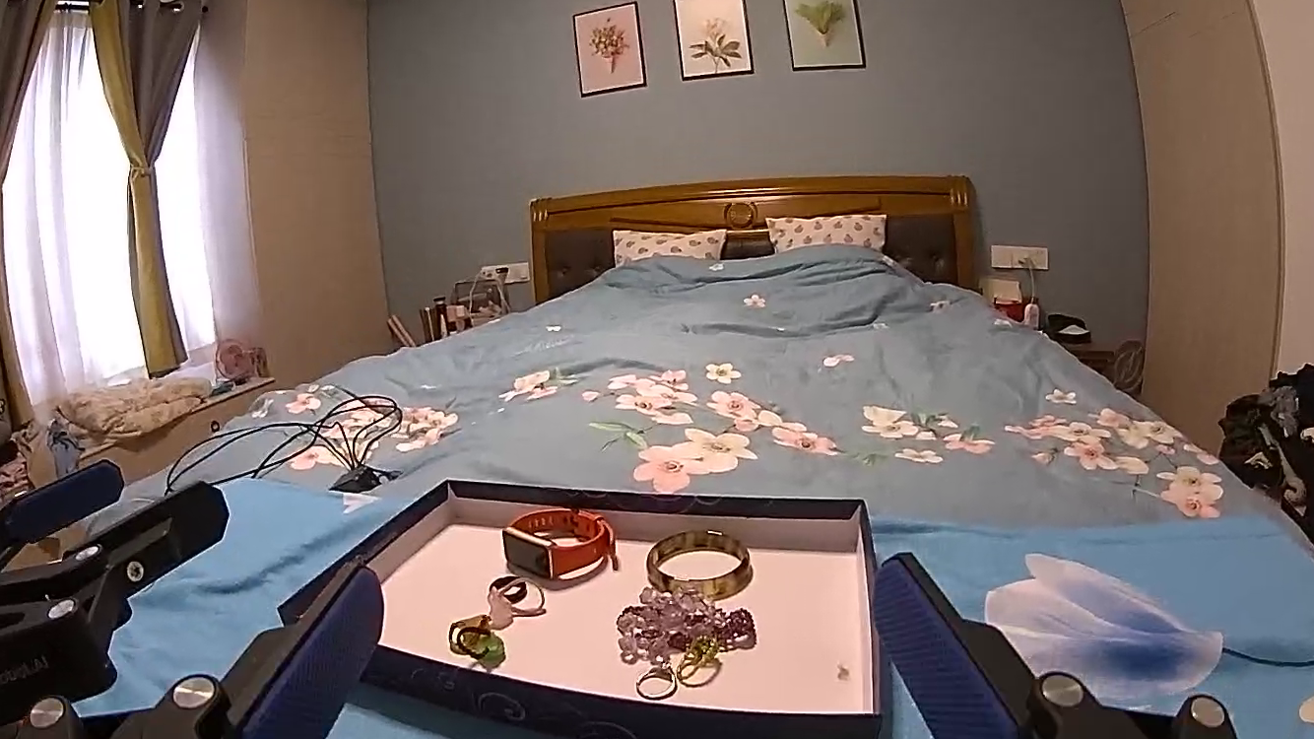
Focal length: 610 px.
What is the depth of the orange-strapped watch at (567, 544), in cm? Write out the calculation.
Physical size ≈ 6.9 cm
Edges: (503, 544), (615, 544)
Size in the image = 615 - 503 = 112 px
Depth = focal length * physical size / size in the image = 610 * 6.9 / 112 = 37.6 cm
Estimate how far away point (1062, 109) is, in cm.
172.2
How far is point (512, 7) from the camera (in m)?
2.341
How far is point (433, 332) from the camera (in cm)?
259.0
